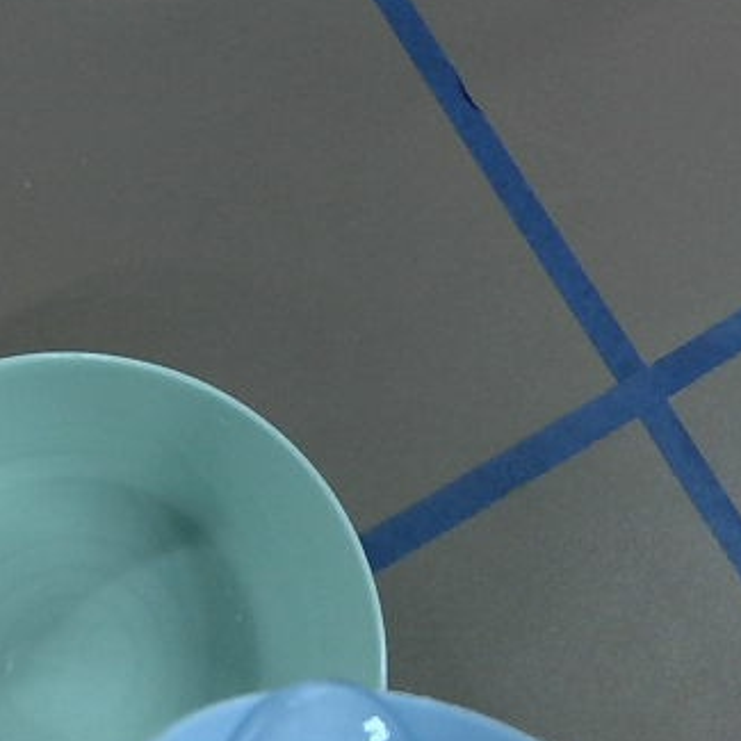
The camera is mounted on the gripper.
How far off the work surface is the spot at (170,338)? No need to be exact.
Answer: ~0 cm
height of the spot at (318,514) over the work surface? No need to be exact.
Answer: ~4 cm
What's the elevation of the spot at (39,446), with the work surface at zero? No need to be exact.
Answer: ~2 cm
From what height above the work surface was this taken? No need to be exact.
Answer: ~25 cm
